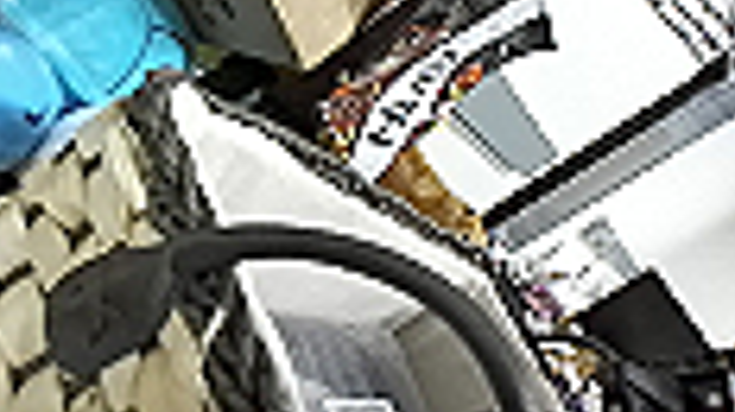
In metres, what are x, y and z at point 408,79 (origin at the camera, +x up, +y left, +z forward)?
(0.098, -0.032, 0.436)

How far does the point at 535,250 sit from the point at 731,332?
1.852 meters

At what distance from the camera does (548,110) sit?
4.362 ft

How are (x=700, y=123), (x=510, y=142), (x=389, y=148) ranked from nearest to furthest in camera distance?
(x=389, y=148)
(x=510, y=142)
(x=700, y=123)

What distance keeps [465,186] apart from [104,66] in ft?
4.388

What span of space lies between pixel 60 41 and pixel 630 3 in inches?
44.59

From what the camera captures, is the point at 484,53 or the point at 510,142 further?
the point at 510,142

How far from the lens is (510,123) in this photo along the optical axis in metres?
1.226

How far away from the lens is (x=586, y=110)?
4.669 feet

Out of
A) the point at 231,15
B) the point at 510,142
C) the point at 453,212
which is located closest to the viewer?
the point at 231,15

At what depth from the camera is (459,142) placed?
4.417ft

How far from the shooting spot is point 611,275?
9.816 ft

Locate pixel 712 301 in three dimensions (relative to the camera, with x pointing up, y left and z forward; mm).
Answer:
(-601, -2178, 3452)

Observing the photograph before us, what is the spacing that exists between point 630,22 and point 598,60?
0.105 m

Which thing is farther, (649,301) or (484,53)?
(649,301)

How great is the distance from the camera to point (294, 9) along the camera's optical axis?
347mm

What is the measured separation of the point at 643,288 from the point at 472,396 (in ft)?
6.289

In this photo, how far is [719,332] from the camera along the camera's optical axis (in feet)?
11.162

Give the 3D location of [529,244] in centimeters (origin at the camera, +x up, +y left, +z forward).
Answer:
(-16.4, -70.0, 242.1)

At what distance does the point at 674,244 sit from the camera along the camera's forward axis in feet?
11.814

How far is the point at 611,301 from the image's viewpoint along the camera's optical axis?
2.130 meters

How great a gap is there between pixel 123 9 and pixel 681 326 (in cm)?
212.2
